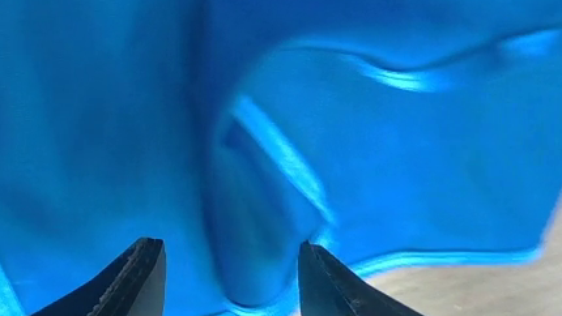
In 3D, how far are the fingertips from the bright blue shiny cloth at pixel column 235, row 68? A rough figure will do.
The gap is 5 cm.

